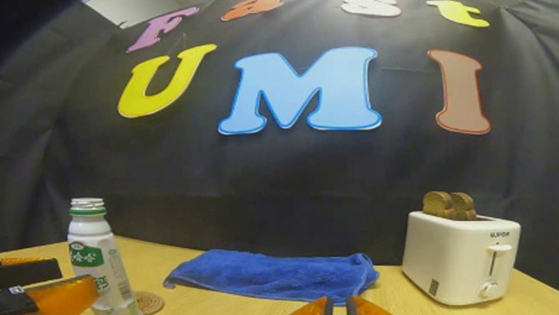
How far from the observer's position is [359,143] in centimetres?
50.6

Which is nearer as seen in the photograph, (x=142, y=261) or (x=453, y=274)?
(x=453, y=274)

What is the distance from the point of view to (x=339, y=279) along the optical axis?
1.173ft

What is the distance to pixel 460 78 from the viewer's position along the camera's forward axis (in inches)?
18.50

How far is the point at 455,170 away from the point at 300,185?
34.7 cm

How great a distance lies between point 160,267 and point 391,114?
614mm

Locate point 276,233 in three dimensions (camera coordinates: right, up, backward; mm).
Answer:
(-9, -188, -526)

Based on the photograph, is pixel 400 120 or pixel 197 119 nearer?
pixel 400 120

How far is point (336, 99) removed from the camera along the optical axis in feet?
1.75

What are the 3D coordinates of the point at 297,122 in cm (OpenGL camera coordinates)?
(3.7, 8.9, -54.8)

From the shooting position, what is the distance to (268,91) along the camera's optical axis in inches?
22.88

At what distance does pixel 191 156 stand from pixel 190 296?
39.9cm

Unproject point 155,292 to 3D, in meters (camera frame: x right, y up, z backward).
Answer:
(-0.219, -0.224, -0.308)

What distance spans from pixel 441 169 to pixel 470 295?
0.31 m

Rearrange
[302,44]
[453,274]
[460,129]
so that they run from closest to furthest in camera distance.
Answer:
1. [453,274]
2. [460,129]
3. [302,44]

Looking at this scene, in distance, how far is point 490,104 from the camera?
1.437ft

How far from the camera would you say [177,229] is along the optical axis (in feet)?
1.99

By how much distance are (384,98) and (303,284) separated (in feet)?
1.52

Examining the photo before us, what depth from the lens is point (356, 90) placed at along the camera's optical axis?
0.53 meters

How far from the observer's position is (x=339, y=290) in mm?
339

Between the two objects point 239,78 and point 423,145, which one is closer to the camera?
point 423,145

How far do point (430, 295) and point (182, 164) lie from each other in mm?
644

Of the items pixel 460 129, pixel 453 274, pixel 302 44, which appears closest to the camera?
pixel 453 274
